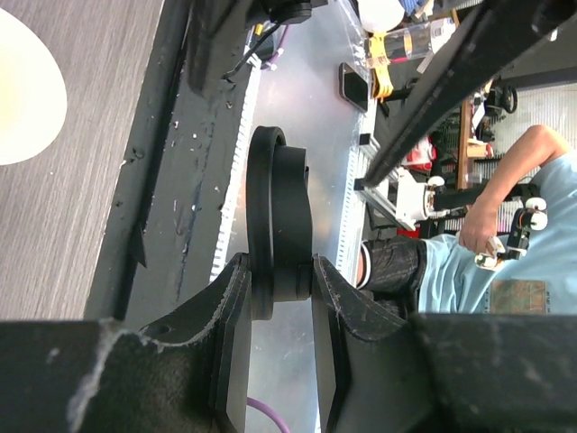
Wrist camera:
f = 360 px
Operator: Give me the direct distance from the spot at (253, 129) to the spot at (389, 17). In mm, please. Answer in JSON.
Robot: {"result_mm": 536}
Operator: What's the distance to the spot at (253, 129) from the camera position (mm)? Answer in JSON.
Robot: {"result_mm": 519}
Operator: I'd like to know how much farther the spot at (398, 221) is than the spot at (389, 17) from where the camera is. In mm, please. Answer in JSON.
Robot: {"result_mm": 210}
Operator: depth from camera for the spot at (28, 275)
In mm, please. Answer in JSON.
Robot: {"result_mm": 284}
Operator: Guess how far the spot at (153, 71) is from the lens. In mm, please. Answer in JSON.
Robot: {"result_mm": 386}
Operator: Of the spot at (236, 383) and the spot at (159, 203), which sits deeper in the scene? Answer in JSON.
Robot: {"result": "spot at (159, 203)"}
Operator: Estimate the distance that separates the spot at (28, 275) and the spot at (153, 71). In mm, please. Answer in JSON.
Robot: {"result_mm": 240}
